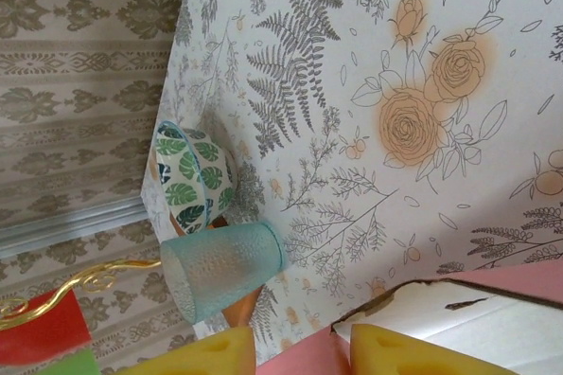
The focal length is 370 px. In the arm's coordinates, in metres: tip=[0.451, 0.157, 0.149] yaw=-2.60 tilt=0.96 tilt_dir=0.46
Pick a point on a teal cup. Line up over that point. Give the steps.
Teal cup: pixel (219, 269)
Spot straight below the gripper: (540, 215)
Gap right in the image ~ -0.194 m
Gap up in the image ~ -0.093 m
Image right, in the arm's axes = (cos(yaw), sin(yaw)) = (cos(-2.60), sin(-2.60)) = (-0.857, -0.516)
Image up, in the arm's axes = (-sin(yaw), cos(yaw)) = (0.516, -0.857)
Move = gap right * image right + gap up * image up = -0.194 * (-0.857, -0.516) + (-0.093) * (0.516, -0.857) = (0.118, 0.180) m
Target = tip + move = (0.451, 0.157) + (0.118, 0.180) = (0.569, 0.337) m
Length of the move = sqrt(0.118**2 + 0.180**2) = 0.215 m
Lined up to begin with (within 0.02 m)? 0.215 >= 0.02, so no
